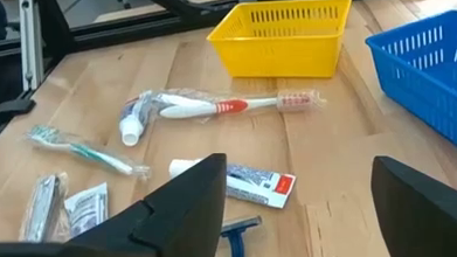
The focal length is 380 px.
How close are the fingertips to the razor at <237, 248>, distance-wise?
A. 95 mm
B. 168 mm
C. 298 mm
B
